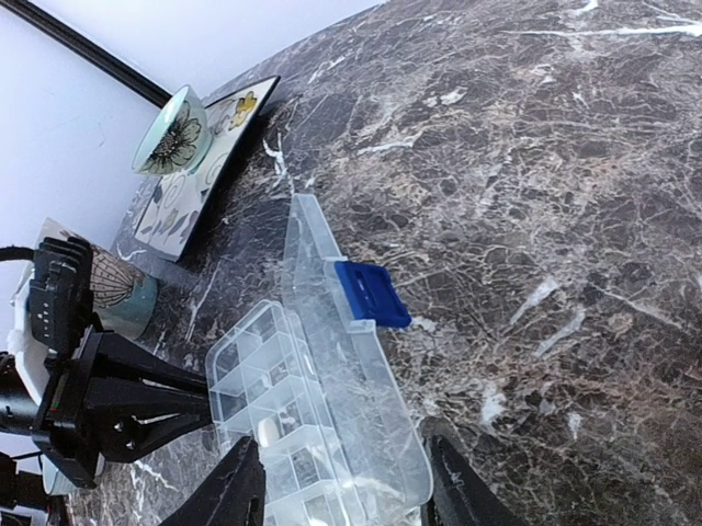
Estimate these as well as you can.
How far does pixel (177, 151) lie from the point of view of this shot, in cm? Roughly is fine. Somewhere near 36 centimeters.
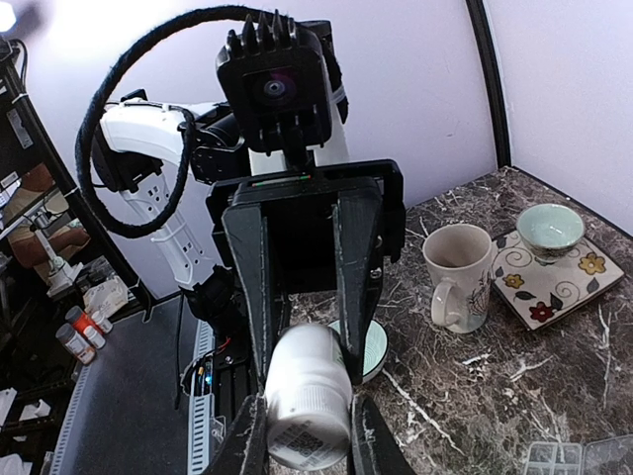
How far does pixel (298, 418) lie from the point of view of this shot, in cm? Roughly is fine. Somewhere near 8 centimeters.
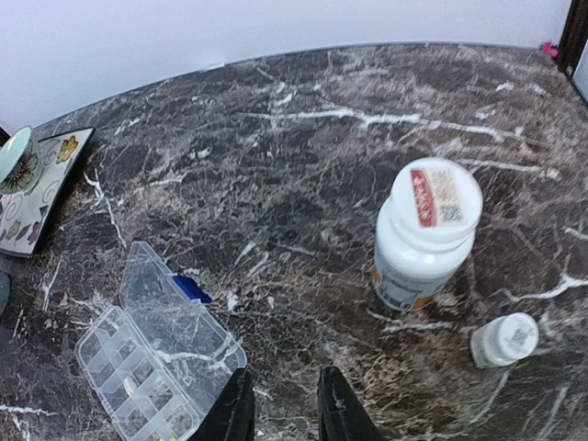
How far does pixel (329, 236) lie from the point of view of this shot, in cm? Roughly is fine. Somewhere near 24 centimeters.
